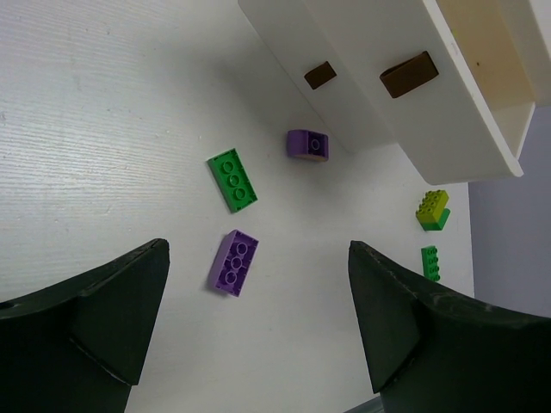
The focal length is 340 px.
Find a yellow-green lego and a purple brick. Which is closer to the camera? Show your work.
Yellow-green lego: pixel (431, 208), depth ≈ 57.4 cm
Purple brick: pixel (238, 247), depth ≈ 36.4 cm
Depths: 36.4 < 57.4
Answer: purple brick
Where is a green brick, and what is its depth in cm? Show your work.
Location: (226, 167)
Edges: (220, 154), (245, 207)
Size in the image = √((245 − 220)² + (207 − 154)²) = 59 px
Physical size ≈ 6.4 cm
Distance = focal length × physical size / size in the image = 340 × 6.4 / 59 = 36.9 cm
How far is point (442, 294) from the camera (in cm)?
8.5
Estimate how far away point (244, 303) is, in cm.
37.9
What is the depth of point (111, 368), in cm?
9.8
